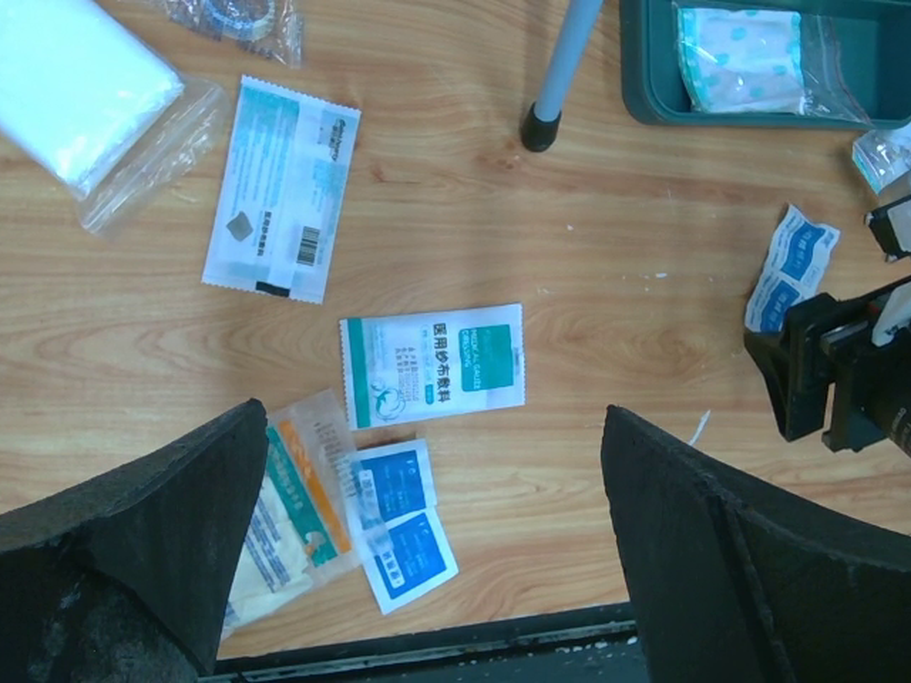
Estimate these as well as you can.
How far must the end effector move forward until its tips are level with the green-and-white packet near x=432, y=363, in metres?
0.126
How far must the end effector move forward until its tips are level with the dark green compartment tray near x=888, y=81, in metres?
0.317
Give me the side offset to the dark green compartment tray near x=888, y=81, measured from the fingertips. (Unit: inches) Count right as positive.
12.0
